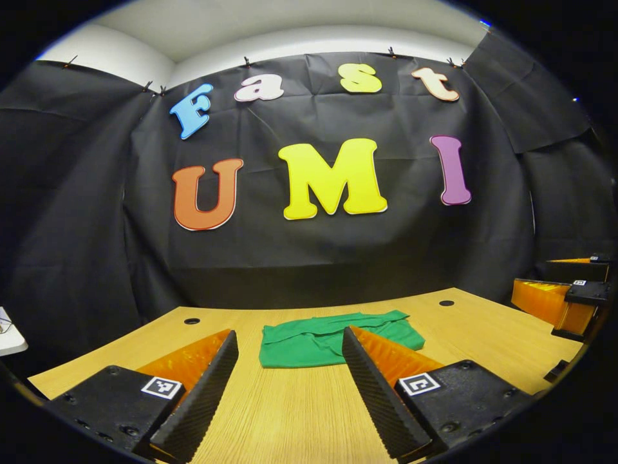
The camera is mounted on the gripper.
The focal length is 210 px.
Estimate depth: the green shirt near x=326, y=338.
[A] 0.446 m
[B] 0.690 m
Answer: A
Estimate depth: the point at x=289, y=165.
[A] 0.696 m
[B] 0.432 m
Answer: A
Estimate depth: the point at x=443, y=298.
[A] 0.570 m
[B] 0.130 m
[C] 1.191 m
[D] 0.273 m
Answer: A
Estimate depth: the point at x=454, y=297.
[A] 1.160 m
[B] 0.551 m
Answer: B
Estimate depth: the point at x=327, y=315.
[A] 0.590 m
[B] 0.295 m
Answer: A
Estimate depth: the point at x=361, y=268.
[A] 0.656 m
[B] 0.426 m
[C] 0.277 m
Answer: A
